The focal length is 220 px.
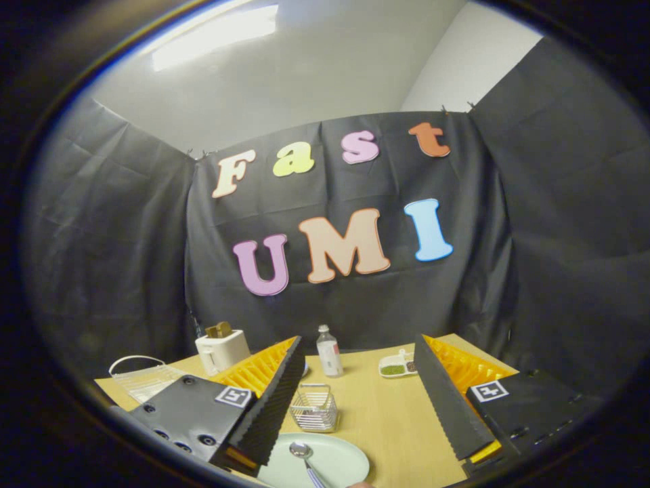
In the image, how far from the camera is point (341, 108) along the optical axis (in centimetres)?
195.2

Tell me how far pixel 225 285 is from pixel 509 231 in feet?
4.60

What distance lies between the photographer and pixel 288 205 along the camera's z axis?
107.0 centimetres

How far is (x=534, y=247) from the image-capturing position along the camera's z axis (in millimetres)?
586

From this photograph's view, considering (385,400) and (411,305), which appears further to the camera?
(411,305)

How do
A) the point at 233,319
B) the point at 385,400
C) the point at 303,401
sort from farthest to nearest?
the point at 233,319 → the point at 303,401 → the point at 385,400

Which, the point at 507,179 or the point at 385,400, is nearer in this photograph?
the point at 385,400

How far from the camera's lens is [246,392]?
6.7 centimetres

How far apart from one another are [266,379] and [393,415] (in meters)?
0.40

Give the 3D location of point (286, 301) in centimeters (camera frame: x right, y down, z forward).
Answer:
(-18.6, 29.8, 98.4)

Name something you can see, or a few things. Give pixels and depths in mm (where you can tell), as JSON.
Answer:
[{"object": "spoon", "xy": [303, 453]}, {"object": "white wire dish rack", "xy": [143, 378]}, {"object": "pale green plate", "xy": [336, 461]}, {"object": "small wire basket", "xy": [314, 408]}, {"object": "white divided dish", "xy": [397, 364], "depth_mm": 530}, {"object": "small clear bottle", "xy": [329, 351]}]

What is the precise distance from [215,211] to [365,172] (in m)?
0.86

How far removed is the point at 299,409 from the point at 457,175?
1184 millimetres

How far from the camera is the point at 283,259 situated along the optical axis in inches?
39.91

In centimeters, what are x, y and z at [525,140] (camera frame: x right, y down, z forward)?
(83.0, -54.7, 55.2)

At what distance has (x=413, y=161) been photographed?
97.9 cm

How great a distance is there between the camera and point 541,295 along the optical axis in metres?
0.52

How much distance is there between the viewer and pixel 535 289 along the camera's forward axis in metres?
0.56
